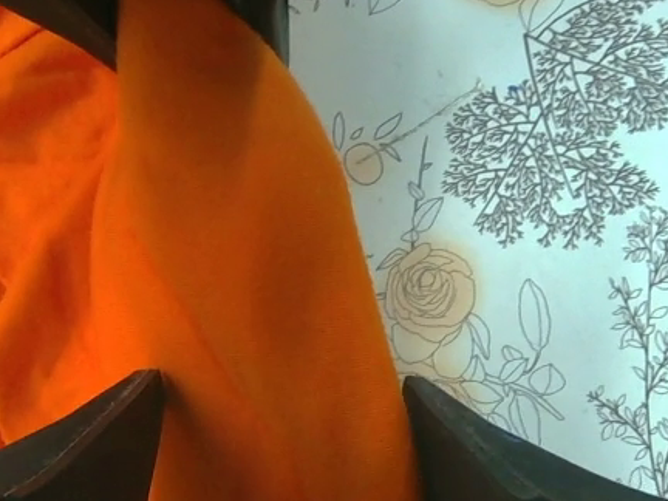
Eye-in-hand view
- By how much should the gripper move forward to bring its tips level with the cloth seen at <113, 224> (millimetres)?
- 21 mm.
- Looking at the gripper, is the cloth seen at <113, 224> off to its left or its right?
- Pretty sure it's left.
